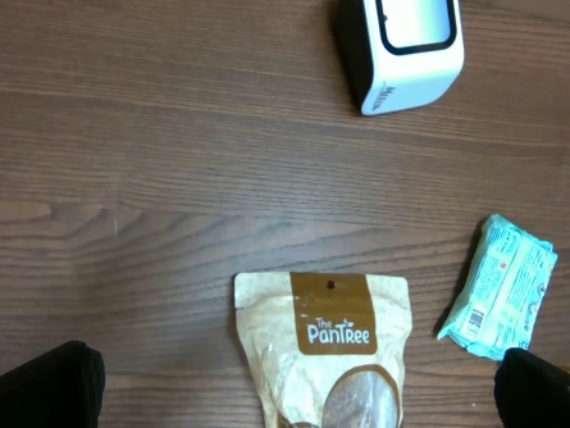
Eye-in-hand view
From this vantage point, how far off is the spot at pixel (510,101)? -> about 43.2 cm
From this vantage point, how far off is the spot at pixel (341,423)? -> about 30.9 cm
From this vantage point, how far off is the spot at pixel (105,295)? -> about 31.5 cm
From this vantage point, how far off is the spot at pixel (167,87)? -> about 35.7 cm
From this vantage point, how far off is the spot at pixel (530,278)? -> about 36.5 cm
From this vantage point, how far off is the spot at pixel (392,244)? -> about 37.3 cm
